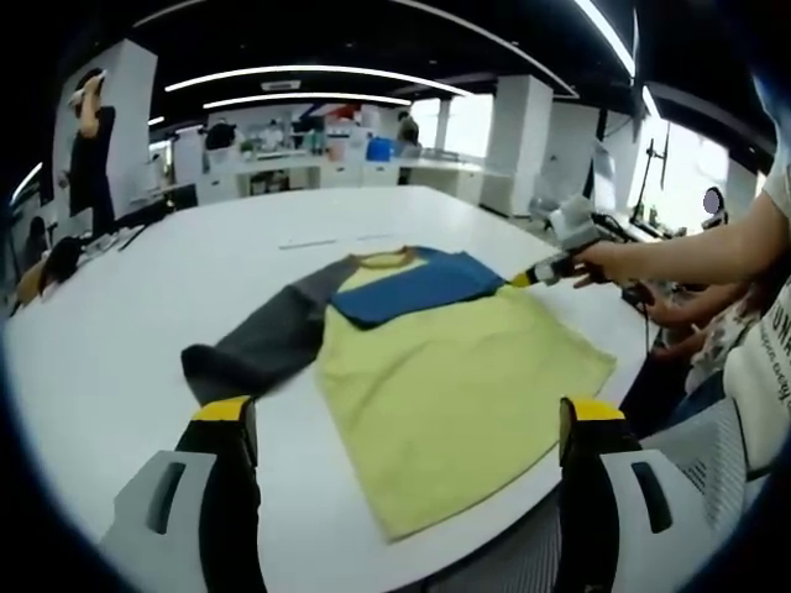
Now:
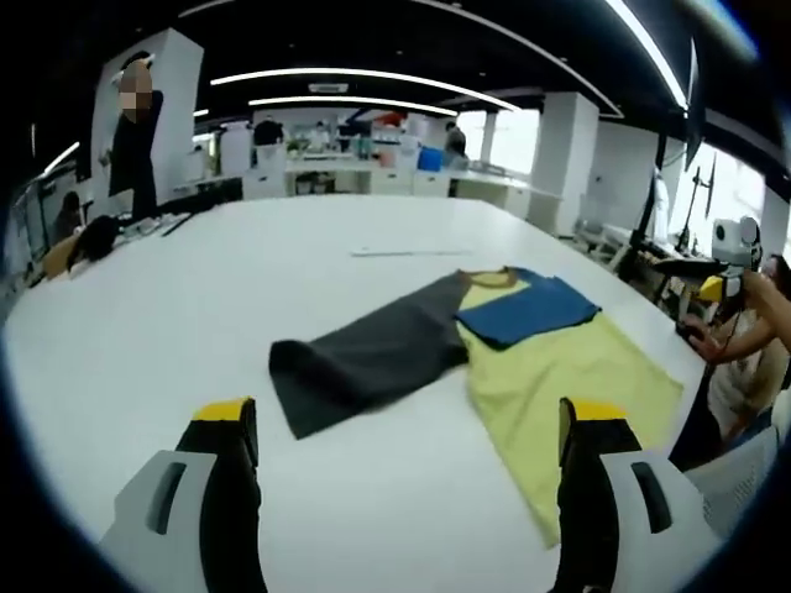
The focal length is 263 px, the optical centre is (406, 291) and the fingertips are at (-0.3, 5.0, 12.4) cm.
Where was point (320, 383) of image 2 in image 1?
[232, 378]
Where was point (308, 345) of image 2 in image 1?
[212, 347]
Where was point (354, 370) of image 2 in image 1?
[253, 361]
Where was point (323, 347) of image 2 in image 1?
[225, 346]
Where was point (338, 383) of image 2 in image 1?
[242, 376]
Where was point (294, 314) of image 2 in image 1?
[218, 313]
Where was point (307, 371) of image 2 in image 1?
[217, 370]
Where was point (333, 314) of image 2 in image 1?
[246, 307]
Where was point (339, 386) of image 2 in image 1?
[244, 378]
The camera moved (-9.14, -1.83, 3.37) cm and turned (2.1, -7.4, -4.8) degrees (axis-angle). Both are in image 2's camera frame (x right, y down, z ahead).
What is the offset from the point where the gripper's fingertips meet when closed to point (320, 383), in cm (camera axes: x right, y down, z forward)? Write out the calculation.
Match in image 1: (232, 378)
Lens distortion: too large to triangulate
Estimated depth ≈ 23.2 cm
Right of the camera ≈ -8.2 cm
Down from the camera ≈ 8.8 cm
Offset = (right, down, depth) − fingertips = (-8.2, 8.8, 23.2) − (-0.3, 5.0, 12.4) = (-7.9, 3.8, 10.8) cm
Would closing now pinch that exact spot? no
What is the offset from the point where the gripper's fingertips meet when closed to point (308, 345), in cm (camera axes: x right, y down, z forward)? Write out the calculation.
Match in image 1: (212, 347)
Lens distortion: too large to triangulate
Estimated depth ≈ 24.9 cm
Right of the camera ≈ -9.9 cm
Down from the camera ≈ 5.4 cm
Offset = (right, down, depth) − fingertips = (-9.9, 5.4, 24.9) − (-0.3, 5.0, 12.4) = (-9.6, 0.4, 12.5) cm
Would closing now pinch that exact spot? no
